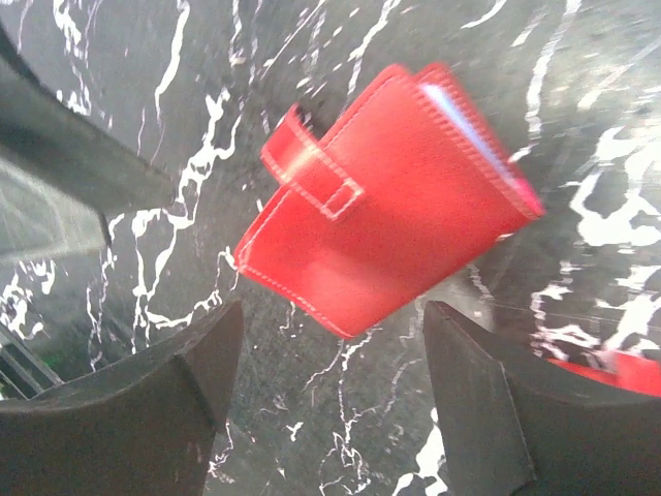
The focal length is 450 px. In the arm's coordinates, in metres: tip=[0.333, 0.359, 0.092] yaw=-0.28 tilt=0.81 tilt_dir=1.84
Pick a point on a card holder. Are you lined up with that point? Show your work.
Card holder: pixel (403, 193)
Going straight down, the gripper lands at: (387, 276)
Error right in the picture ≈ 0.009 m
Error up in the picture ≈ 0.036 m
Picture right, in the arm's axes = (cos(yaw), sin(yaw)) = (cos(-0.28), sin(-0.28)) = (0.961, -0.276)
Picture up, in the arm's axes = (-sin(yaw), cos(yaw)) = (0.276, 0.961)
Move = error right * picture right + error up * picture up = 0.009 * (0.961, -0.276) + 0.036 * (0.276, 0.961) = (0.019, 0.032) m
Target = tip + move = (0.333, 0.359) + (0.019, 0.032) = (0.352, 0.391) m
Length of the move = sqrt(0.019^2 + 0.032^2) = 0.037 m
Lined up (within 0.02 m)? 0.037 >= 0.02, so no
